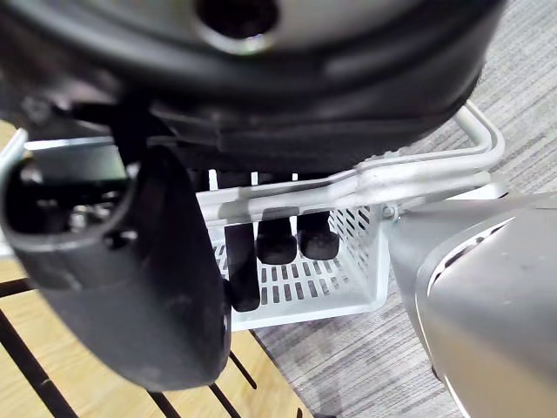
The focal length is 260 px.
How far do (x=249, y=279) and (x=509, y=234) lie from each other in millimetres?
97

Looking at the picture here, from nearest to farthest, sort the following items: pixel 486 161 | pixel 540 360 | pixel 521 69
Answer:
pixel 540 360
pixel 486 161
pixel 521 69

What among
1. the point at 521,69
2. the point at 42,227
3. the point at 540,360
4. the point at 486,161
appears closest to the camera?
the point at 42,227

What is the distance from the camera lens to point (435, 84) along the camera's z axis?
0.051m

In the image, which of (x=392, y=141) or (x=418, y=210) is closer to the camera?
(x=392, y=141)

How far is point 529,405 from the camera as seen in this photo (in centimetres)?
6.3

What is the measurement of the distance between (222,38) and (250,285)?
8.6 cm

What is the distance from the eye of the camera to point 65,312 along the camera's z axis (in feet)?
0.166

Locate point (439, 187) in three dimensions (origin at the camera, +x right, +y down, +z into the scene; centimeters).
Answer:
(5.7, -0.9, 9.6)

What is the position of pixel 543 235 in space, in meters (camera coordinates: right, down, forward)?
(0.085, 0.007, 0.084)

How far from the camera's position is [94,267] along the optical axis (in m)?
0.043

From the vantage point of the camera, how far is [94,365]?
0.858 feet

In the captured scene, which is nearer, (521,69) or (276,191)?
(276,191)

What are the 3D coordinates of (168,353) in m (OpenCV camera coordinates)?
(-0.026, 0.032, 0.059)

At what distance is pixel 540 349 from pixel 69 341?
349 mm

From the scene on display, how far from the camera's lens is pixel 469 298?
0.290ft

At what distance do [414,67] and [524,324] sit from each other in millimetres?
77

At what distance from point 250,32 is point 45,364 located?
32.3 centimetres

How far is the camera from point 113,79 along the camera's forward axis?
1.64 inches

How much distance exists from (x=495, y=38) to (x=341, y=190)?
71.2 centimetres

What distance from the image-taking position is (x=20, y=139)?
13.7 centimetres

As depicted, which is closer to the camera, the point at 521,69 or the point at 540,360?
the point at 540,360

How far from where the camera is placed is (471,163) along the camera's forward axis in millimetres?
96
